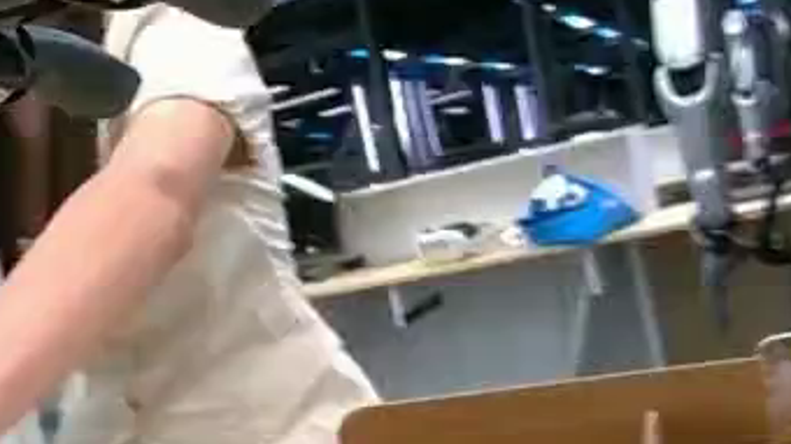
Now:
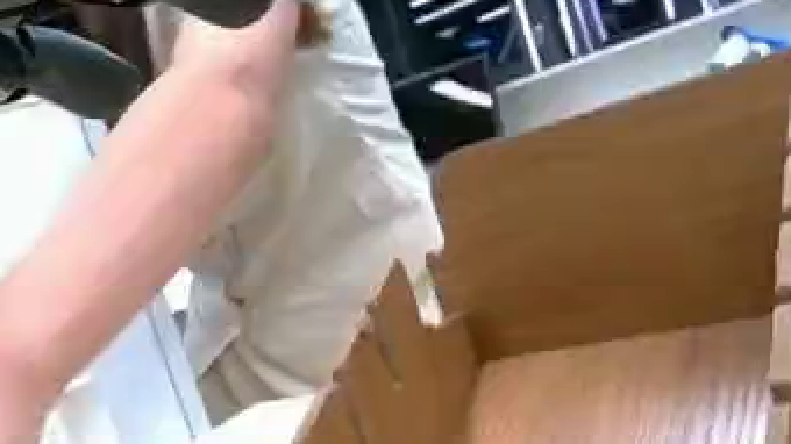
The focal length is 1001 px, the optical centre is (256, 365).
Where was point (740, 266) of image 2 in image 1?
out of view
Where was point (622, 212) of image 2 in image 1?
out of view
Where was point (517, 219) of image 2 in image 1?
out of view
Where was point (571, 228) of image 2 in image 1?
out of view
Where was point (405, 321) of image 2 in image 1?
out of view
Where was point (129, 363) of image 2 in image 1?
out of view
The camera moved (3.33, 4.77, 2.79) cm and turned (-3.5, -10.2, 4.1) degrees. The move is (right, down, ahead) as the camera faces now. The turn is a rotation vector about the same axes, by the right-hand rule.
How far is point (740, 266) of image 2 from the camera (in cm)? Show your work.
In image 1: out of view, so can't triangulate
Depth: about 23.9 cm
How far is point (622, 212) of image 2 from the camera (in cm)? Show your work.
In image 1: out of view, so can't triangulate
Depth: about 24.7 cm
